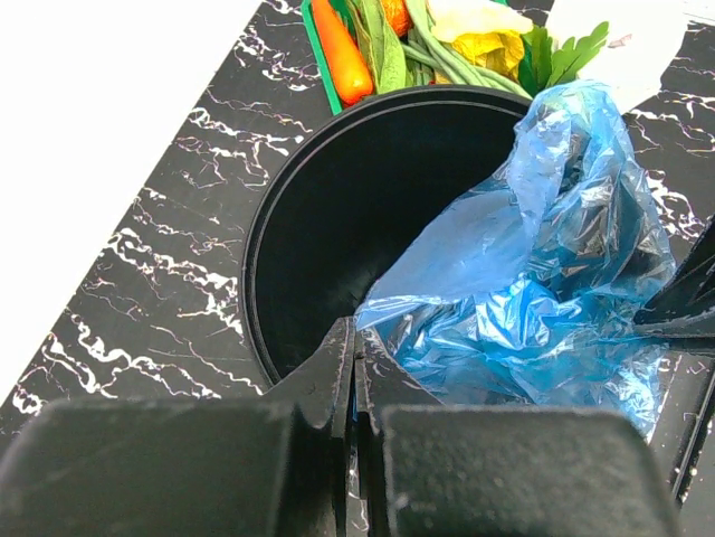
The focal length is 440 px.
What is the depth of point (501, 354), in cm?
22.7
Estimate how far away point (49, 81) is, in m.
0.455
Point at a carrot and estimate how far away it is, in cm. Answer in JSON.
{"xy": [351, 78], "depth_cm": 52.3}
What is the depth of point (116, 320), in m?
0.572
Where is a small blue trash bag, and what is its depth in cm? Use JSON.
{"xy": [509, 302], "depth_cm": 22.8}
